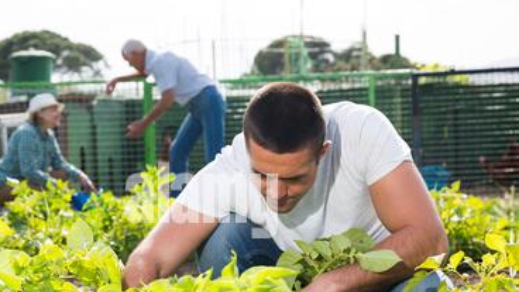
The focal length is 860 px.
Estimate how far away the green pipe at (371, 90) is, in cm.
878.9
